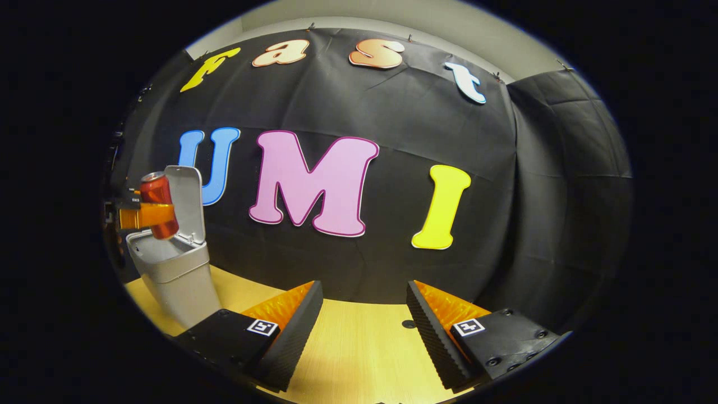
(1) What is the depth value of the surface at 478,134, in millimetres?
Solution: It's roughly 524 millimetres from the lens.
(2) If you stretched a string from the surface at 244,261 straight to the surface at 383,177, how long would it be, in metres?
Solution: I'd say 0.598 metres.
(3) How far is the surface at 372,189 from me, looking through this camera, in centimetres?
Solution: 50.8 centimetres, roughly.
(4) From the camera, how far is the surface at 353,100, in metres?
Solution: Roughly 0.464 metres from the viewpoint.
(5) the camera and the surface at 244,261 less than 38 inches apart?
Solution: Yep
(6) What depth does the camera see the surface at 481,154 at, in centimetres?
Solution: Its depth is about 53.7 centimetres.
